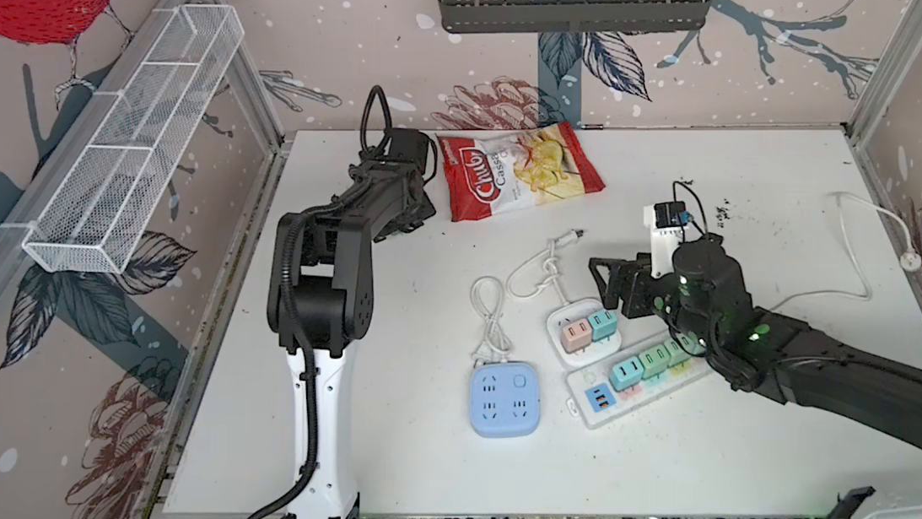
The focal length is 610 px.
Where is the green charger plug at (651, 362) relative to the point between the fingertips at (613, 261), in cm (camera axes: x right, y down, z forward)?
5.3, 14.0, 0.2
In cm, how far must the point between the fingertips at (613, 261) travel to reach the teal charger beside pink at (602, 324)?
10.4
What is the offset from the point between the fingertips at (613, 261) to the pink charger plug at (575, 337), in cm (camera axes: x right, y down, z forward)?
-5.1, 11.3, 2.8
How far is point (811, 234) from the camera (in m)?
1.067
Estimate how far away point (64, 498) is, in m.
0.739
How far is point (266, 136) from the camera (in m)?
1.245
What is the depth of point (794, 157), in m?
1.193
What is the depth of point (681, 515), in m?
0.810
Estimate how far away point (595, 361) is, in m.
0.895
